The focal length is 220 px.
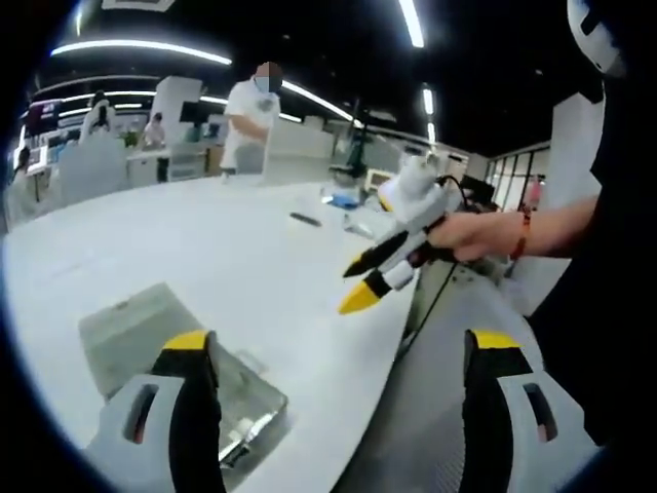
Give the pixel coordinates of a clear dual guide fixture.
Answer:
(246,407)

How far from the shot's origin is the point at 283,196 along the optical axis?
97.2cm

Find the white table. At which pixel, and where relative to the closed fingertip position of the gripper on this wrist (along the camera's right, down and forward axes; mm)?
[236, 247], offset (-232, -31, 343)

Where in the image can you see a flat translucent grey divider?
(127, 329)

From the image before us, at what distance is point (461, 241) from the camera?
0.23 m

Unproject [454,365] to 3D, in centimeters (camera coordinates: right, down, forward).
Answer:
(13.0, 14.1, 18.7)

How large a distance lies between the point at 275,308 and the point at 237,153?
1344 mm

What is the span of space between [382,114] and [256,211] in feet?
16.88

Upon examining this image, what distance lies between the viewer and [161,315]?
0.20 metres

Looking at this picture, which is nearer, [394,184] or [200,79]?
[394,184]

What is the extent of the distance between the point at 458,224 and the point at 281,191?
37.84 inches

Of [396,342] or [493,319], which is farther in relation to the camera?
[396,342]

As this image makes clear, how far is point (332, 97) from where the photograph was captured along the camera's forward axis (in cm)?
431.2

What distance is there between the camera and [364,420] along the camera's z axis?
0.18m

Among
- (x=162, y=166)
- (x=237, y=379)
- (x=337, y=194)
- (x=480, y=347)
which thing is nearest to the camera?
(x=480, y=347)

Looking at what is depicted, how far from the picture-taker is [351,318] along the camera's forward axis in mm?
341

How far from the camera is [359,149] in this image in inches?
83.42

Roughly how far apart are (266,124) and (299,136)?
13.00 inches

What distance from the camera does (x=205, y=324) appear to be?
0.822ft

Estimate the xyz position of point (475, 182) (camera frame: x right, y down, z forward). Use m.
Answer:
(2.082, -0.848, 2.735)
